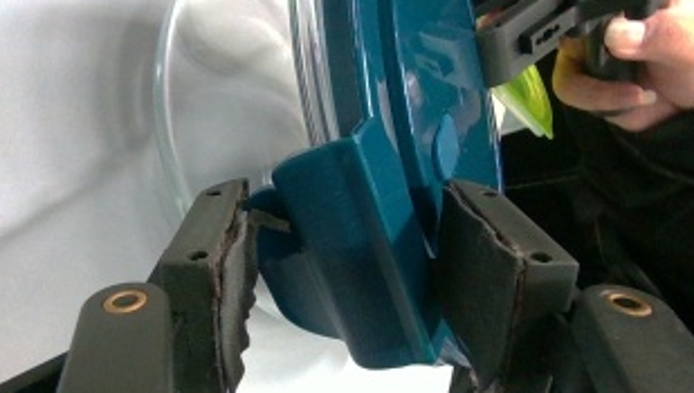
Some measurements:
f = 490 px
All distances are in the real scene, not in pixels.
<question>Find the distance between the point at column 84, row 263 and the point at column 535, row 382.</question>
<answer>11.0 cm</answer>
<question>the point at column 506, row 302 further from lens than the point at column 30, row 104</question>
<answer>no</answer>
<question>Let me check the distance from the point at column 48, row 48 to the point at column 358, row 23.</question>
<answer>10.5 cm</answer>
<question>Estimate the true distance between the point at column 30, row 104 and the point at column 499, row 79.</question>
<answer>16.1 cm</answer>
<question>I want to know how far the point at column 358, row 23 is from the camera.</question>
<answer>9.4 cm</answer>
<question>Where along the depth axis is the point at column 84, row 263, counting from the camera?</question>
<answer>12.4 cm</answer>
<question>Tell me if the point at column 535, row 382 is nearer to the camera than 5 cm.</question>
<answer>no</answer>
<question>Where along the depth axis is the point at column 499, row 79, counting from the camera?</question>
<answer>19.3 cm</answer>
